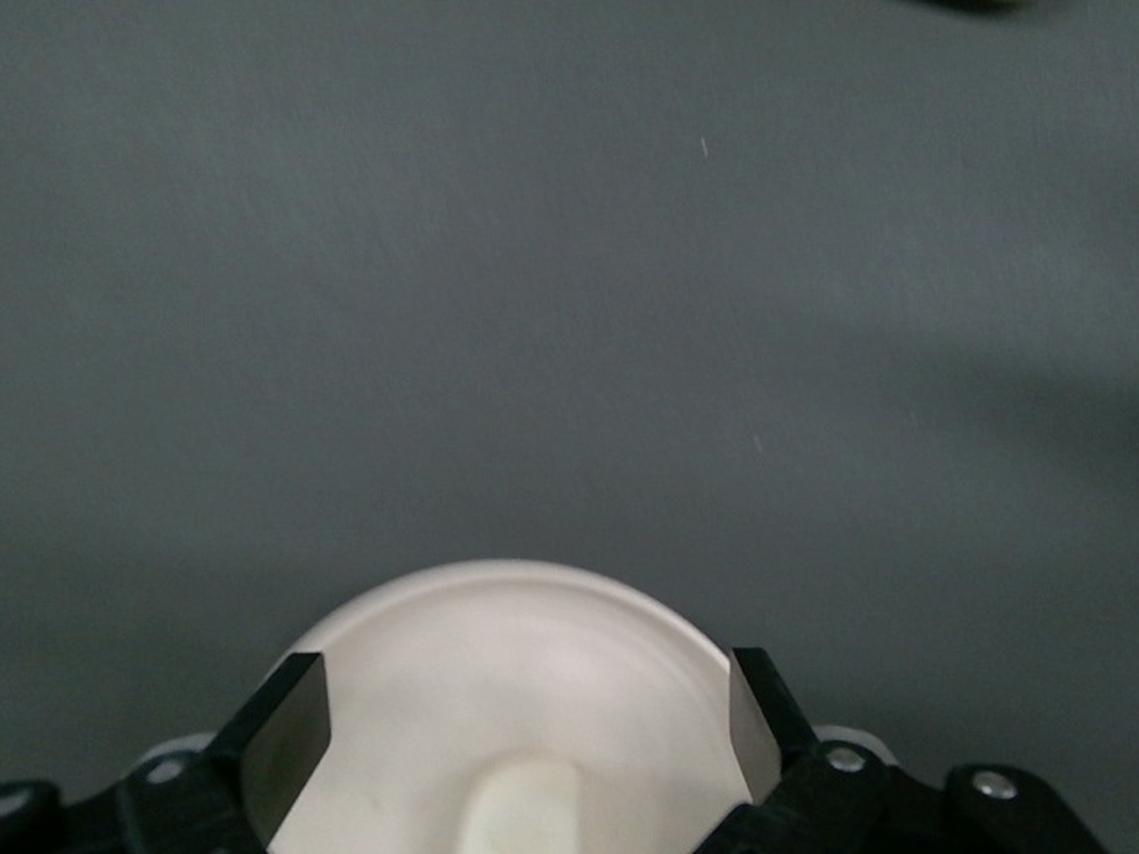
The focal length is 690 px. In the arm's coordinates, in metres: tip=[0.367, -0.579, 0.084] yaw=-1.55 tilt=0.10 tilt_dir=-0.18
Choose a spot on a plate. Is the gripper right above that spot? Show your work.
Plate: pixel (499, 641)
Spot straight below the gripper: (542, 611)
Offset right in the image ≈ -0.016 m
Offset up in the image ≈ -0.011 m
Image right, in the arm's axes = (cos(yaw), sin(yaw)) = (cos(-1.55), sin(-1.55)) = (0.021, -1.000)
Image up, in the arm's axes = (-sin(yaw), cos(yaw)) = (1.000, 0.021)
Move = offset right × image right + offset up × image up = -0.016 × (0.021, -1.000) + (-0.011) × (1.000, 0.021) = (-0.011, 0.016) m
New position = tip + move = (0.367, -0.579) + (-0.011, 0.016) = (0.356, -0.563) m
Distance to move = √((-0.011)² + 0.016²) = 0.019 m
Lined up (within 0.02 m)? 0.019 < 0.02, so yes
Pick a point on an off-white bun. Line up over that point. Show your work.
Off-white bun: pixel (534, 812)
Spot straight below the gripper: (542, 611)
Offset right in the image ≈ -0.005 m
Offset up in the image ≈ -0.073 m
Image right, in the arm's axes = (cos(yaw), sin(yaw)) = (cos(-1.55), sin(-1.55)) = (0.021, -1.000)
Image up, in the arm's axes = (-sin(yaw), cos(yaw)) = (1.000, 0.021)
Move = offset right × image right + offset up × image up = -0.005 × (0.021, -1.000) + (-0.073) × (1.000, 0.021) = (-0.073, 0.003) m
New position = tip + move = (0.367, -0.579) + (-0.073, 0.003) = (0.294, -0.576) m
Distance to move = √((-0.073)² + 0.003²) = 0.073 m
Lined up already (within 0.02 m)? 0.073 ≥ 0.02, so no
